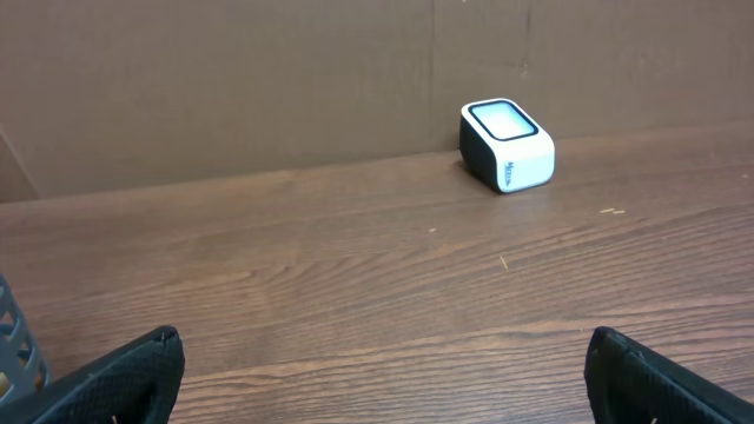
How far left/right must the TCP travel to sit in line with the grey basket seen at <25, 369>?
From here, 21.7 cm to the left.
Would moving the gripper 17 cm in its pointing direction leave it still before the grey basket seen at <25, 369>? Yes or no?
no
Tell me the up/down offset of the grey basket seen at <25, 369> relative to the end effector's line of sight in the wrist image.
11.8 cm down in the tool frame.
